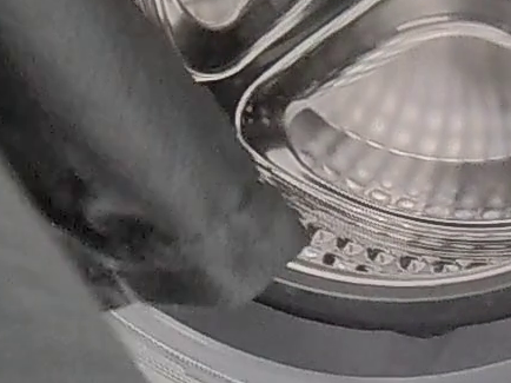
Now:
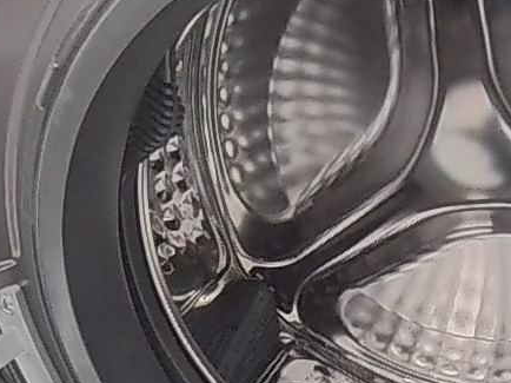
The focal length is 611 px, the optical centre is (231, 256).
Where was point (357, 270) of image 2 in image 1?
[302, 78]
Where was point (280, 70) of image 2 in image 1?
out of view
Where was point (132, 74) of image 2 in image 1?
out of view
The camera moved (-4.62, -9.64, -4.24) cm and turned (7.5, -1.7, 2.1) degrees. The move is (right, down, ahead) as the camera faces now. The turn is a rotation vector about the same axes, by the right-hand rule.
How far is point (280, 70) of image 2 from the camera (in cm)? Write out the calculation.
Same point in image 1: out of view, so can't triangulate
Depth by eye ≈ 50.4 cm
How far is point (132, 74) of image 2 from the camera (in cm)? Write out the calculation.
Same point in image 1: out of view, so can't triangulate
Depth by eye ≈ 23.1 cm
